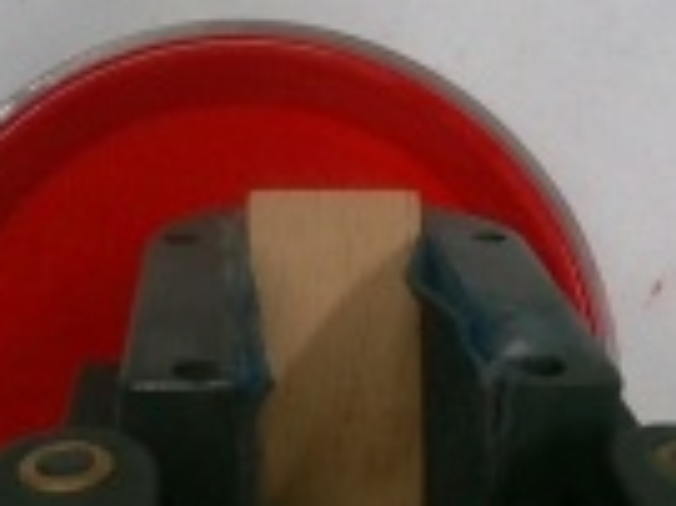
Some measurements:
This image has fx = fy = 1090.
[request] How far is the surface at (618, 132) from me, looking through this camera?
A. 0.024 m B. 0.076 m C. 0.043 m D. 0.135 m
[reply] D.
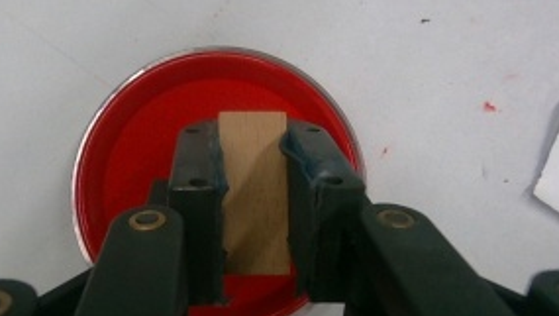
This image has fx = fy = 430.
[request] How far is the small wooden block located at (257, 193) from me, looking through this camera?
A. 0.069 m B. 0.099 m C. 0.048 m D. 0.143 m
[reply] B.
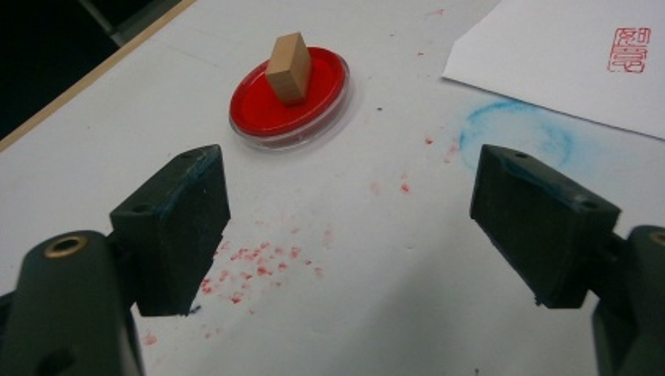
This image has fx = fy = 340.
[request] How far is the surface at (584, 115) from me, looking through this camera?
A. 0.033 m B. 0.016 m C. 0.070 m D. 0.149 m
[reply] D.
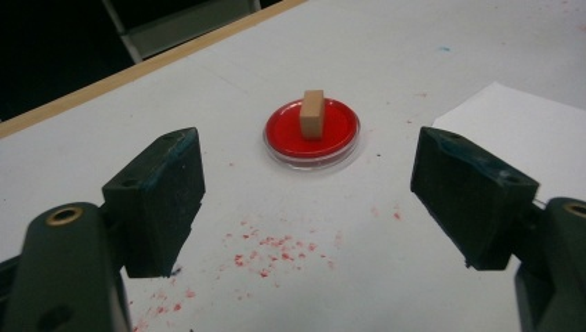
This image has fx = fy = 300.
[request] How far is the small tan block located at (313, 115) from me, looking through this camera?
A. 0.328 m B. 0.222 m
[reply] B.
